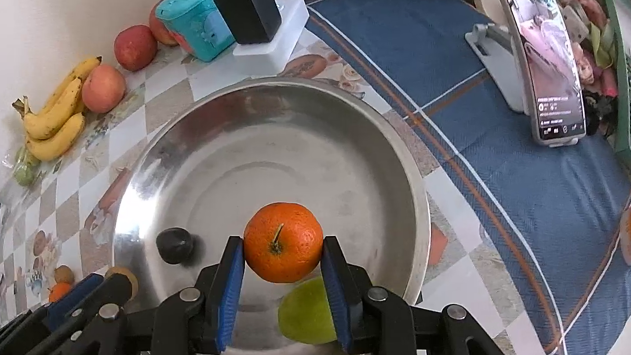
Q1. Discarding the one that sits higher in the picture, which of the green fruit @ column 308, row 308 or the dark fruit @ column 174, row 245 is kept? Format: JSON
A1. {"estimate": "the green fruit"}

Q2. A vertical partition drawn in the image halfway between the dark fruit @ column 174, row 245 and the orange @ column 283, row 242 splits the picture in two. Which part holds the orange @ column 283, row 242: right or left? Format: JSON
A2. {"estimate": "right"}

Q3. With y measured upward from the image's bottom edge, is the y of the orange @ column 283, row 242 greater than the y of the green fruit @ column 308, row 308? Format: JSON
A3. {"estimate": "yes"}

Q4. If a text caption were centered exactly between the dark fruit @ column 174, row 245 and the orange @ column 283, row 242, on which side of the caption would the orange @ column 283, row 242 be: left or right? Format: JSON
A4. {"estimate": "right"}

